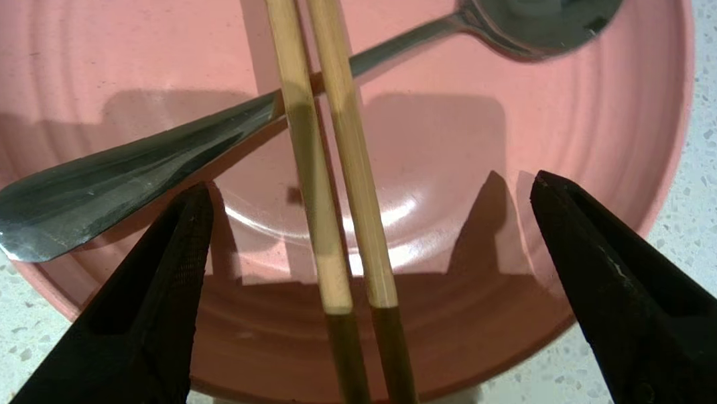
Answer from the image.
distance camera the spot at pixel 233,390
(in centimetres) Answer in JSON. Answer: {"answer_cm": 10.4}
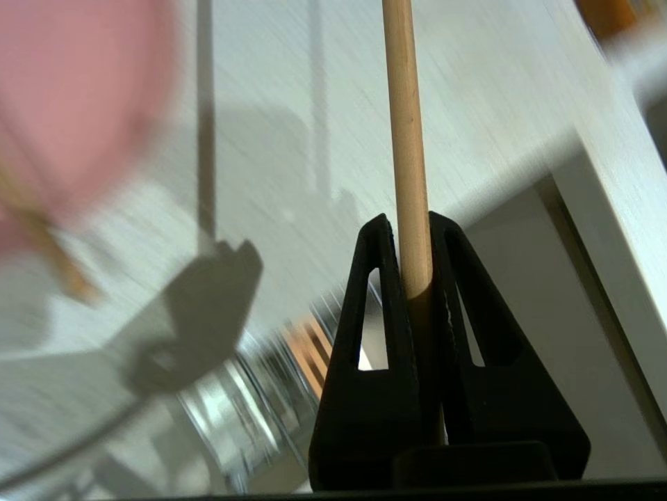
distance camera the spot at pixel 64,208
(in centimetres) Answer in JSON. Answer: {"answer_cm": 19.2}
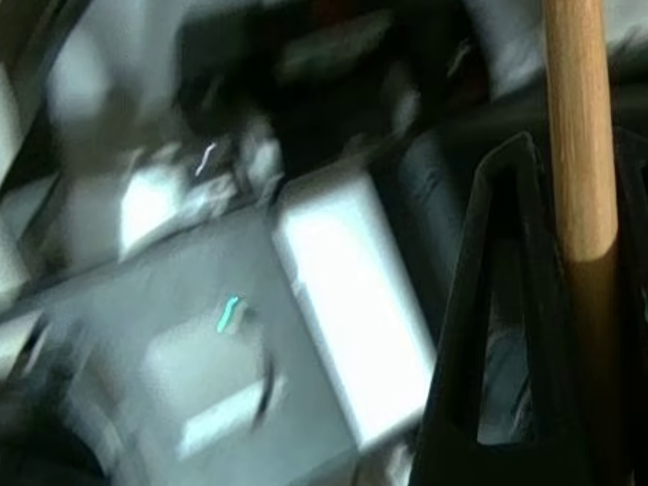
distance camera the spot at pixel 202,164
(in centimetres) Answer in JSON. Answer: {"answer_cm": 75.2}
